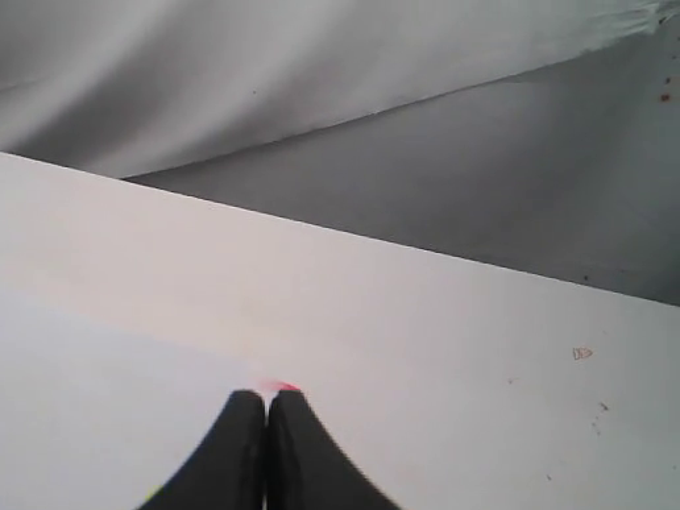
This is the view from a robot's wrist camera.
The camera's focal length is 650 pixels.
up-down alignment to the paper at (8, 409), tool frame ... Down: 15.4 cm
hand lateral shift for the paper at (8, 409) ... Left: 16.5 cm
